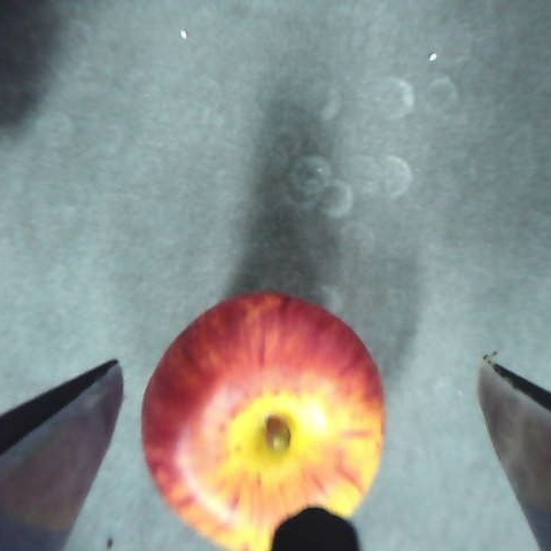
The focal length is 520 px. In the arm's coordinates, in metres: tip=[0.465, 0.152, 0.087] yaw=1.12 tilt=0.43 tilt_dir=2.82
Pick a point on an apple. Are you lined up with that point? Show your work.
Apple: at (264, 417)
Going straight down, the gripper lands at: (308, 370)
Offset right in the picture ≈ -0.011 m
Offset up in the picture ≈ -0.013 m
Picture right, in the arm's axes = (cos(yaw), sin(yaw)) = (cos(1.12), sin(1.12)) = (0.436, 0.900)
Picture up, in the arm's axes = (-sin(yaw), cos(yaw)) = (-0.900, 0.436)
Move = offset right × picture right + offset up × picture up = -0.011 × (0.436, 0.900) + (-0.013) × (-0.900, 0.436) = (0.007, -0.016) m
New position = tip + move = (0.465, 0.152) + (0.007, -0.016) = (0.472, 0.136) m
Length of the move = √(0.007² + (-0.016)²) = 0.017 m
Lined up (within 0.02 m)? 0.017 < 0.02, so yes
